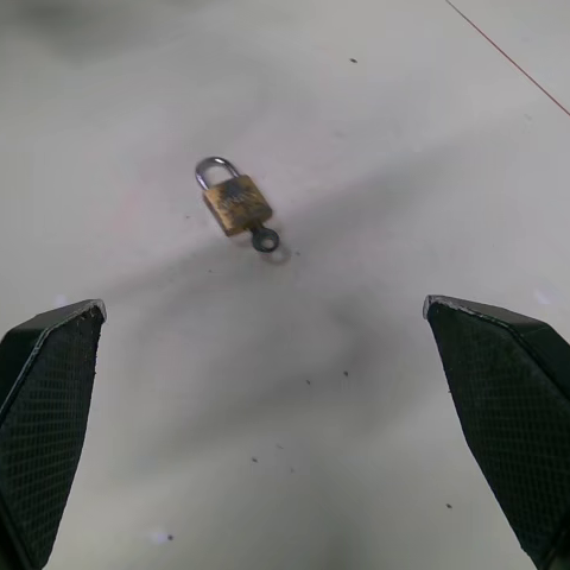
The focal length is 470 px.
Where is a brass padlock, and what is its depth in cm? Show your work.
Pixel: (235, 201)
Edges: (216, 219), (259, 192)
Apparent size = sqrt((259 - 216)^2 + (219 - 192)^2) = 51 px
True size: about 2.3 cm
Depth = focal length * true size / apparent size = 470 * 2.3 / 51 = 21.2 cm
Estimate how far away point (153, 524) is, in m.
0.13
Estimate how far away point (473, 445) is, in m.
0.09
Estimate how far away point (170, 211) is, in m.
0.21
